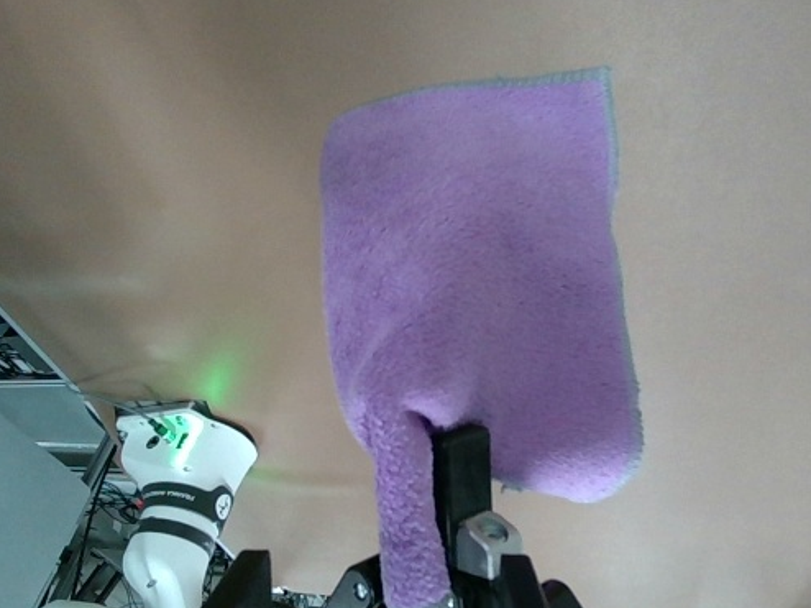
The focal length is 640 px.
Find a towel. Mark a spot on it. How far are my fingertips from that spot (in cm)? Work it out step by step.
Where the fingertips would meet: at (383, 607), depth ≈ 16.4 cm
Towel: at (475, 281), depth ≈ 13.5 cm
Ahead = object depth − fingertip depth = 13.5 − 16.4 = -2.9 cm
Right of the fingertips ≈ 2.1 cm
Down from the fingertips ≈ -8.0 cm
Distance = √(ahead² + right² + down²) = √((-2.9)² + 2.1² + (-8.0)²) = 8.8 cm
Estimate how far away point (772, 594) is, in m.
1.153
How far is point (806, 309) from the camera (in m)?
0.630
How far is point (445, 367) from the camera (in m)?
0.172
